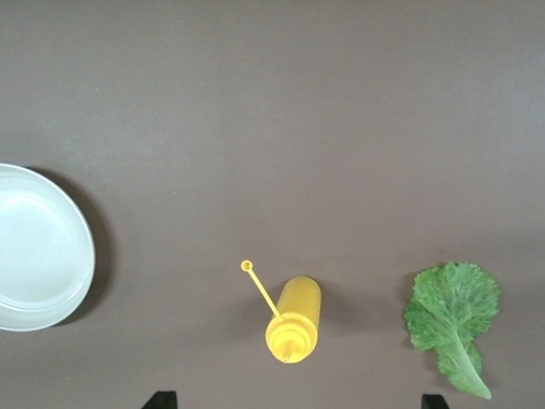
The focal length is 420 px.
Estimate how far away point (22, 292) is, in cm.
51.0
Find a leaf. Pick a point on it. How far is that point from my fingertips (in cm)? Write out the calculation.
Where the fingertips would meet: at (303, 404), depth: about 16.4 cm
Leaf: at (453, 304), depth: about 49.5 cm
Forward = object depth - fingertip depth = 49.5 - 16.4 = 33.1 cm
Right of the fingertips: about 15.7 cm
Down from the fingertips: about 0.2 cm
Straight-line distance = sqrt(forward^2 + right^2 + down^2) = sqrt(33.1^2 + 15.7^2 + 0.2^2) = 36.6 cm
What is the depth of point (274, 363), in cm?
53.3
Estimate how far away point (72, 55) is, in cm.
46.5
